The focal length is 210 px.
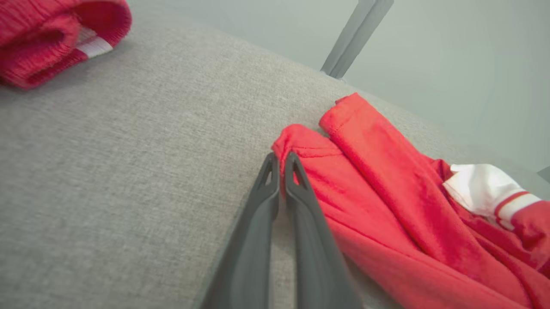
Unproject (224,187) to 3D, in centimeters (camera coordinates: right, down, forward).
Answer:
(-3.0, 2.4, 12.6)

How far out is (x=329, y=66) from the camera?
0.598 meters

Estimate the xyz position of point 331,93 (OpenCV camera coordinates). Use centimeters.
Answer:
(7.0, -6.8, 25.9)

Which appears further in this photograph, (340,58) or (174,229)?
(340,58)

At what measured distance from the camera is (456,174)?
0.185 m

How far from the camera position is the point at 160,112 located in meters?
0.144

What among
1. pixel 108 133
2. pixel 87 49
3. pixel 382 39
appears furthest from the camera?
pixel 382 39

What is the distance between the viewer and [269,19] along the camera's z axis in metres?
0.518

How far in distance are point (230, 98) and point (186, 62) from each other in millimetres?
57

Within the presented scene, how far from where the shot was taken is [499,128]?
0.672 m

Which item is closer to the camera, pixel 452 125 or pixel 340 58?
pixel 340 58

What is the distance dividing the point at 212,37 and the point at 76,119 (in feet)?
0.571

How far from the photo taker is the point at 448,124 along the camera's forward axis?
27.06 inches

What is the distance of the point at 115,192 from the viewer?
104mm

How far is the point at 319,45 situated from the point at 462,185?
19.16 inches

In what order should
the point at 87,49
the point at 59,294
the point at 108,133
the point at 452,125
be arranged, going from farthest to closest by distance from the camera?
the point at 452,125 → the point at 87,49 → the point at 108,133 → the point at 59,294

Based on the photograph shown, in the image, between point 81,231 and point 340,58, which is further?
point 340,58

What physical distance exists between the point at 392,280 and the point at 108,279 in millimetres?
132

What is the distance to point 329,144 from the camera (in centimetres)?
16.3

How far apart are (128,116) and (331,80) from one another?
0.253 m

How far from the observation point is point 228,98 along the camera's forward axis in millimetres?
177

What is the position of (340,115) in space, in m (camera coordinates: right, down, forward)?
(0.057, -0.027, 0.179)
